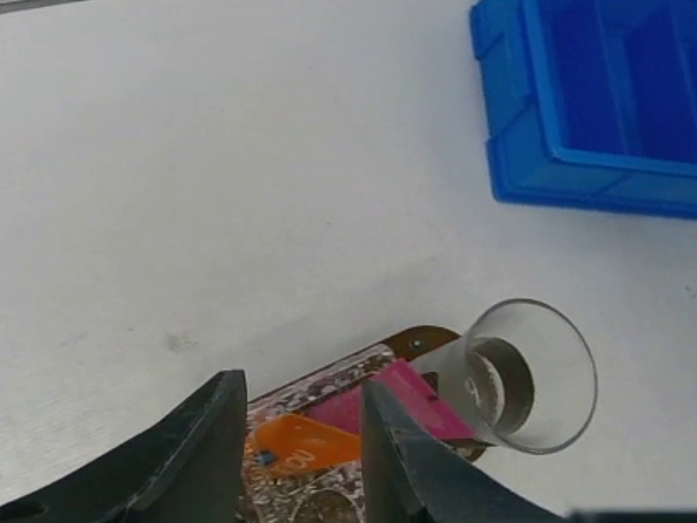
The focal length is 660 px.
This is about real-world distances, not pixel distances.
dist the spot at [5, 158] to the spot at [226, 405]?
about 368 mm
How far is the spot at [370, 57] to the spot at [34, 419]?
about 376 mm
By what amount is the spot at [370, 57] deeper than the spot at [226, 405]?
about 426 mm
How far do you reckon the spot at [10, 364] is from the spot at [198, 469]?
about 334 mm
